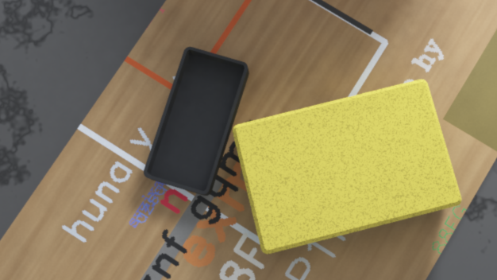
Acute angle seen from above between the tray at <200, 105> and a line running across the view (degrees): 73
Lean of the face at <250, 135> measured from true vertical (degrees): 90
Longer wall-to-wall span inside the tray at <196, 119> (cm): 7.7
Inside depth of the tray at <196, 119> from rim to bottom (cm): 0.8
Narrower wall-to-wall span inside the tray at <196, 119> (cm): 3.5
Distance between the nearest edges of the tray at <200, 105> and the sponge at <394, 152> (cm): 0.5
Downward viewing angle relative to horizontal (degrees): 78
